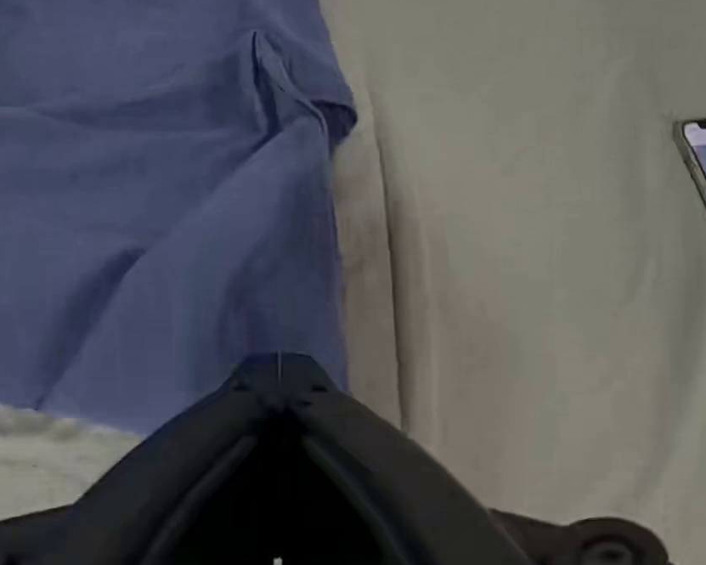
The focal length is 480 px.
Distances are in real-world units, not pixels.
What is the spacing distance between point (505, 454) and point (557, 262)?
8.5 centimetres

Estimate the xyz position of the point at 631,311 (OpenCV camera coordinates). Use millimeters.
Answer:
(125, 20, 200)

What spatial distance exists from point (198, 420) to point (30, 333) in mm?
133

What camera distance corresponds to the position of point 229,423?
8.7cm

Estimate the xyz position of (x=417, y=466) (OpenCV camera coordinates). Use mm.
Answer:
(11, 30, 77)

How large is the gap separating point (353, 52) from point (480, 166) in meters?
0.099

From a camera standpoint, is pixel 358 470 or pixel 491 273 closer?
pixel 358 470

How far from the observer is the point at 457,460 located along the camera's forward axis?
177mm

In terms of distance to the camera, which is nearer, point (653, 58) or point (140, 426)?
point (140, 426)

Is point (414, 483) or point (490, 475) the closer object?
point (414, 483)

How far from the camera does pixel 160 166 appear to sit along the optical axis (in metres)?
0.197

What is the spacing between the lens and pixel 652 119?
24.0 centimetres

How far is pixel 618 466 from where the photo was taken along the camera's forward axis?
17.6 cm

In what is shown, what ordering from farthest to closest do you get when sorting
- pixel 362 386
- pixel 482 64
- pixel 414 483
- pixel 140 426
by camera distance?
pixel 482 64, pixel 362 386, pixel 140 426, pixel 414 483

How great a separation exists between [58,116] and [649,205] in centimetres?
30.3

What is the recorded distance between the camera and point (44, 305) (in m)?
0.174

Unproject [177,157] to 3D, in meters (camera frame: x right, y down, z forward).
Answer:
(-0.078, -0.053, 0.199)

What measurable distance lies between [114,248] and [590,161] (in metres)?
0.230

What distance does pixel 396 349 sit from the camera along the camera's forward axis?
19.2cm

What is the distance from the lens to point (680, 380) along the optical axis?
7.42 inches

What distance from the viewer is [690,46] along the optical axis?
263mm

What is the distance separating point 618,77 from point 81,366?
319 millimetres

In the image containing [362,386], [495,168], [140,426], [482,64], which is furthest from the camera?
[482,64]
